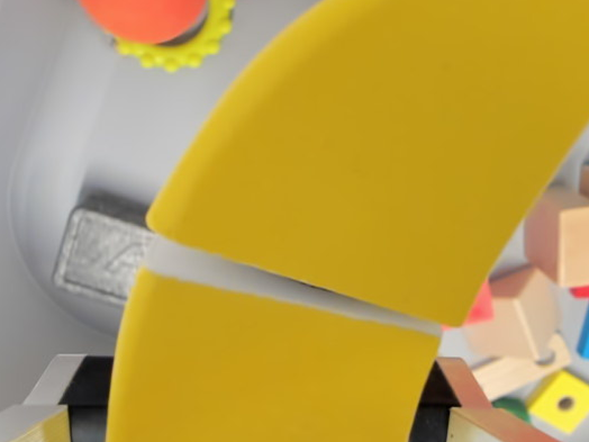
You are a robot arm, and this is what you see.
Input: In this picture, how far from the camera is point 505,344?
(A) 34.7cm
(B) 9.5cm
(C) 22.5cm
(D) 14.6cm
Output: (A) 34.7cm
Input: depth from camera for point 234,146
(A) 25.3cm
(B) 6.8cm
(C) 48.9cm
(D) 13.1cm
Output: (B) 6.8cm
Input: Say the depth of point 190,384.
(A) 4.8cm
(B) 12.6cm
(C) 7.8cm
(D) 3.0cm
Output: (C) 7.8cm
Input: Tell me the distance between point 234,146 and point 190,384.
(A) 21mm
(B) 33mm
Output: (B) 33mm
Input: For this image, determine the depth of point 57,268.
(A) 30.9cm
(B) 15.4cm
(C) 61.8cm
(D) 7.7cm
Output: (A) 30.9cm
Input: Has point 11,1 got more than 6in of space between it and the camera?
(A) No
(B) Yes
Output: (B) Yes
